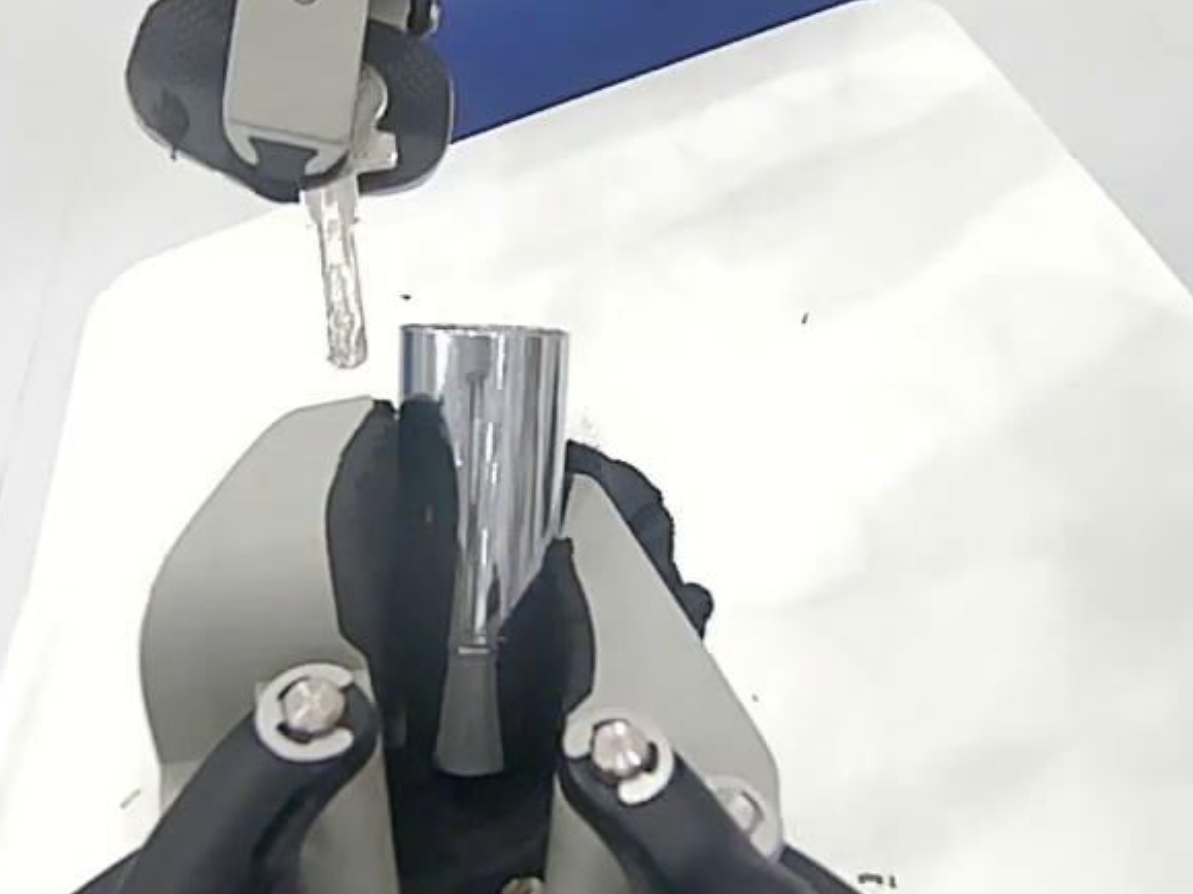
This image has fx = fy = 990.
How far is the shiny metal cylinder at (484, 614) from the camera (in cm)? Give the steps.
Physical span: about 4.7 cm
Edges: (484, 326), (484, 775)
Span in pixels = 775 - 326 = 449 px
Depth = focal length * physical span / span in pixels = 990 * 4.7 / 449 = 10.4 cm
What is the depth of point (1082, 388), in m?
0.41
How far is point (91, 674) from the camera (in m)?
0.47
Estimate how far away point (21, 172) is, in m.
2.26
